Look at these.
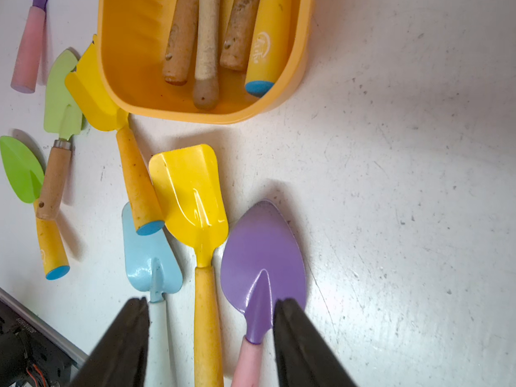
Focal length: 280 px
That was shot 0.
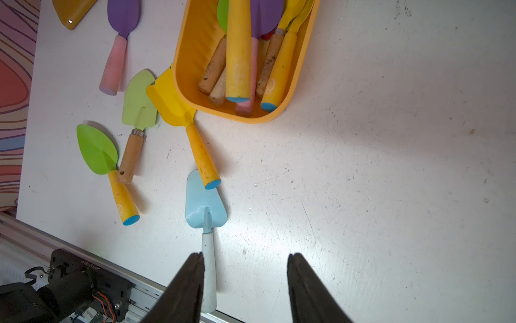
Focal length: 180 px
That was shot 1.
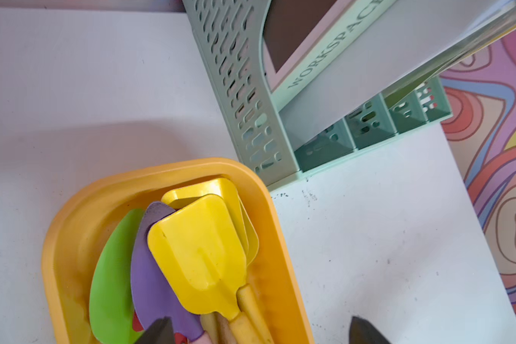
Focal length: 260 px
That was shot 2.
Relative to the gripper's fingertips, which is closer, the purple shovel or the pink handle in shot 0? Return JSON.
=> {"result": "purple shovel"}
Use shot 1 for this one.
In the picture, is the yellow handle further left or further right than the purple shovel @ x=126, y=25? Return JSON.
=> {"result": "right"}
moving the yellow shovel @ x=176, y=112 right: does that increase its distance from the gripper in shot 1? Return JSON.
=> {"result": false}
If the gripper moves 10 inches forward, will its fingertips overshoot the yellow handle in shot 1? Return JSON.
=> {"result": true}
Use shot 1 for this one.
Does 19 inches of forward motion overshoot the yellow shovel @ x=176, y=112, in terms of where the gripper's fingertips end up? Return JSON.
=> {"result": true}
